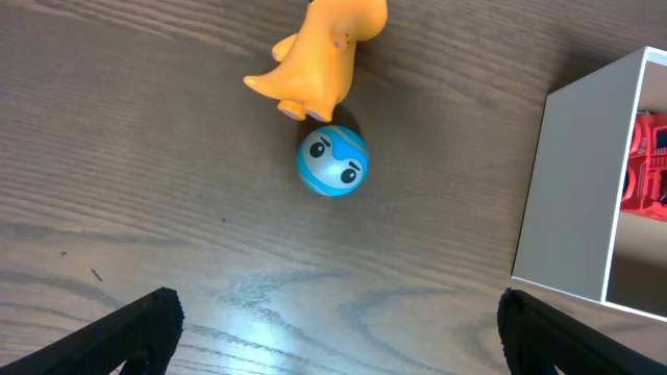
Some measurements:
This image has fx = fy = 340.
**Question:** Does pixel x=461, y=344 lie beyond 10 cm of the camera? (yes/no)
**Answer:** yes

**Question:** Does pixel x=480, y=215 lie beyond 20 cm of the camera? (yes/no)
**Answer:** yes

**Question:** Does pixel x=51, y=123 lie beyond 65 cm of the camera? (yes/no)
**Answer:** no

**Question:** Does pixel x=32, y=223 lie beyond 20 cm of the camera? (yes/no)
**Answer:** yes

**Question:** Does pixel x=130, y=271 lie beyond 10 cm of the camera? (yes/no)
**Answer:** yes

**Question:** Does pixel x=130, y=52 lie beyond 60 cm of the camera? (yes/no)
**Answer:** no

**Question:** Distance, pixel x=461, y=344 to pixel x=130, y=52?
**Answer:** roughly 40.7 cm

